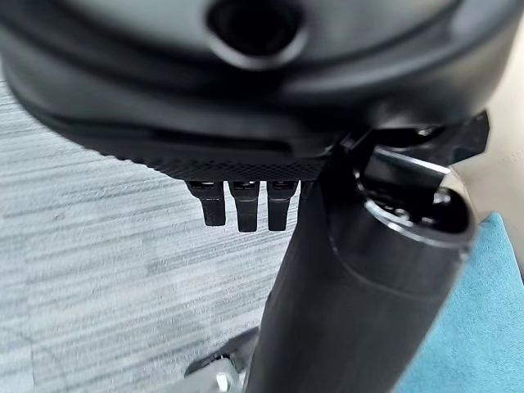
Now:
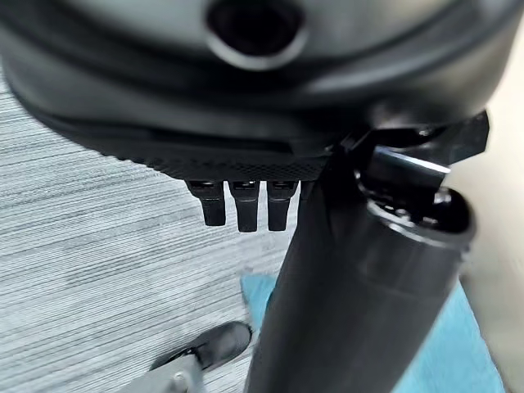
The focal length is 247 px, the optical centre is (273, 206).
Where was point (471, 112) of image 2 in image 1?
on the gripper
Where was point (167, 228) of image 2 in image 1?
hidden
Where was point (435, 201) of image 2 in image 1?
on the gripper
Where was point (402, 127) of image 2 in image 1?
on the gripper
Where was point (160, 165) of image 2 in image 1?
on the gripper
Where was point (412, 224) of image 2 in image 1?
on the gripper
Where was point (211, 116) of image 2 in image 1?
on the gripper
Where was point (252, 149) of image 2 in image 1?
on the gripper
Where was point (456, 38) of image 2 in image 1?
on the gripper
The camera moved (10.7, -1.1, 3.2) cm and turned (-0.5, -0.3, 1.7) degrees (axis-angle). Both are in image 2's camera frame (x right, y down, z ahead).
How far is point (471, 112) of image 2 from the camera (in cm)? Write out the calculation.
In image 1: it moves with the camera, so can't triangulate
Depth ≈ 5.9 cm
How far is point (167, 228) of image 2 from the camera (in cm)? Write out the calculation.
In image 1: hidden, so can't triangulate
Depth ≈ 54.2 cm
